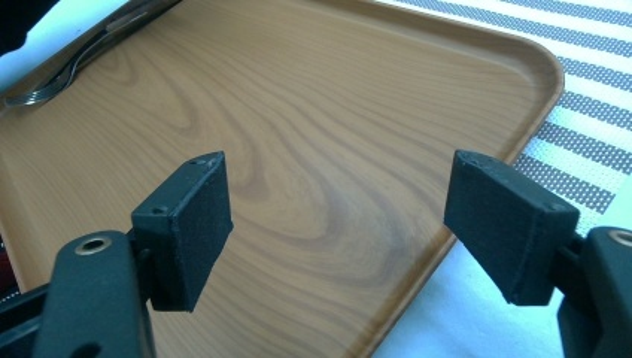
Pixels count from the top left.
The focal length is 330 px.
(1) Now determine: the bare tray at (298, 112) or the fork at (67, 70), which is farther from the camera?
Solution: The fork is the more distant one.
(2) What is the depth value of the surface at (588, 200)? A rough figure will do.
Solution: Estimated at 13 cm.
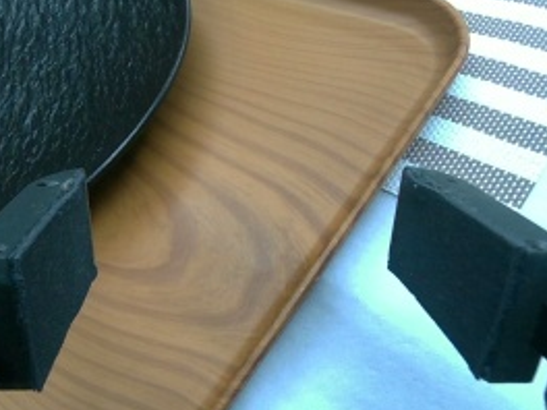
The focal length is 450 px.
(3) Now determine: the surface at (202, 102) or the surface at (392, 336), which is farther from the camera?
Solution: The surface at (202, 102) is the more distant one.
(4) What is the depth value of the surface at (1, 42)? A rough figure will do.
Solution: Estimated at 21 cm.
